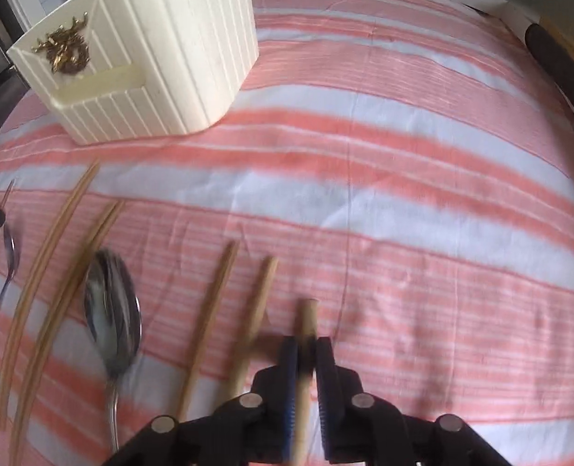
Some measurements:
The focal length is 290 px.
Q1. Hey, which is nearer the camera, point 246,387 or point 519,145?
A1. Point 246,387

Q2. Find the depth of point 484,330.
A2. 11.0 cm

Q3. Can you tell how far point 362,160 is from the camera?
A3. 15.5 cm

Q4. I need to know if point 518,409 is closer than 4 cm to the camera. True or false?
A4. False

